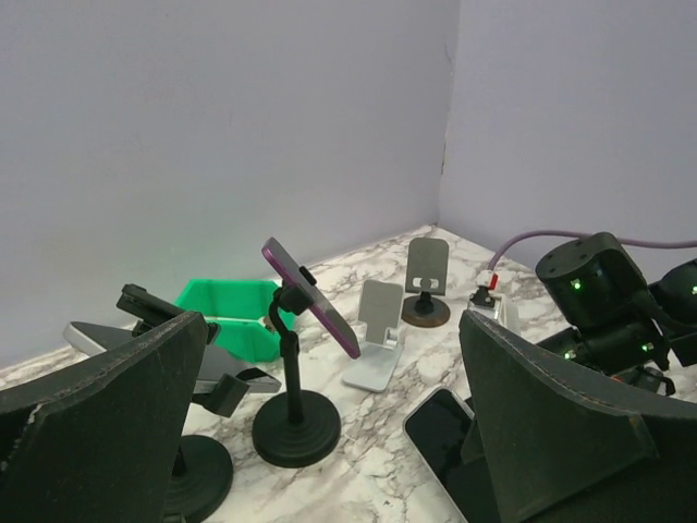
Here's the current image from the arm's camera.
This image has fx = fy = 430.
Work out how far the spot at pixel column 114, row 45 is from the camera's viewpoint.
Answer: 0.567 m
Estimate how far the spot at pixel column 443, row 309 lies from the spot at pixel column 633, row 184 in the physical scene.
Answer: 0.395 m
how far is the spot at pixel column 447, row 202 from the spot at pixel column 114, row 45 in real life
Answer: 0.786 m
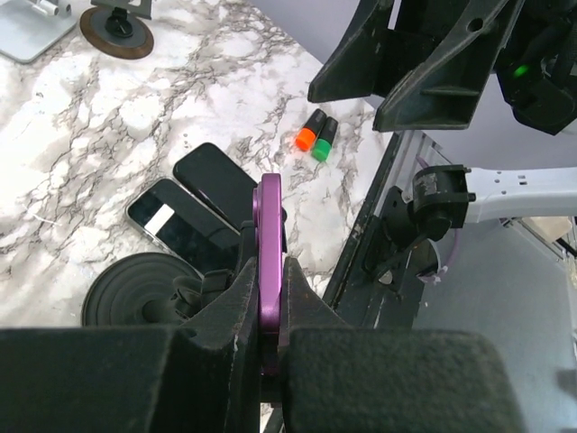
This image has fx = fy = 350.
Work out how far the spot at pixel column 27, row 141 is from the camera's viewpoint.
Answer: 0.373 m
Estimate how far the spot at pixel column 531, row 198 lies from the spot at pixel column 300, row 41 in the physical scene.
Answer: 0.531 m
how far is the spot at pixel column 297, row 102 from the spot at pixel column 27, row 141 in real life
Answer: 0.404 m
